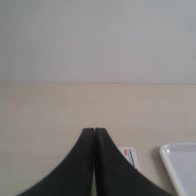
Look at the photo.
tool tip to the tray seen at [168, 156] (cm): 33
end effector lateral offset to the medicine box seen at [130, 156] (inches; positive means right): 3
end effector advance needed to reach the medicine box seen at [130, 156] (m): 0.22
